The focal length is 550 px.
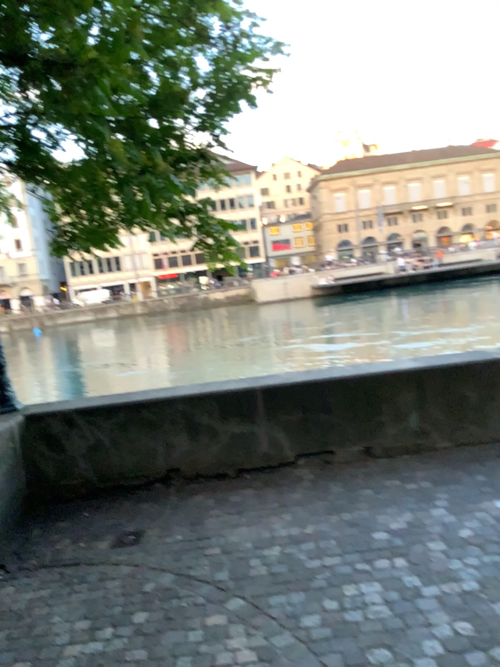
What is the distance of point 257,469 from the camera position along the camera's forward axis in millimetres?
4488

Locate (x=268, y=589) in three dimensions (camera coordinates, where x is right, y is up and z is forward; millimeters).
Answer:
(98, -1334, 2795)

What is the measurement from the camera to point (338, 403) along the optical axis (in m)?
4.39

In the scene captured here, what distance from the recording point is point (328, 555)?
3.05m

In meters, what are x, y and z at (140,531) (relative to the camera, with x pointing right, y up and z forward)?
(-0.74, -1.40, 3.76)

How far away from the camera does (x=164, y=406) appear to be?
445cm

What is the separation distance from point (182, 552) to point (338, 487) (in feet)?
4.15

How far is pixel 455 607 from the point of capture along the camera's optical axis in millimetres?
2430

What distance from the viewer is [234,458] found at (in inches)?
176

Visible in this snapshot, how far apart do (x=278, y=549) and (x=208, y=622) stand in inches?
28.1

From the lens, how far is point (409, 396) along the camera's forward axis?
4.36 meters

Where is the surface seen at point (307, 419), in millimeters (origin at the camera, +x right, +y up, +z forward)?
(469, -748, 4410)

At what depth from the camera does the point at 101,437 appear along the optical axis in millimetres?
4488

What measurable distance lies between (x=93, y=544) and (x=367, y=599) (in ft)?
6.36

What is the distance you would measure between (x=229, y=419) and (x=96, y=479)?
122 cm

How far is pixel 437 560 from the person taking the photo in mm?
2826

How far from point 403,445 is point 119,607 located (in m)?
2.52
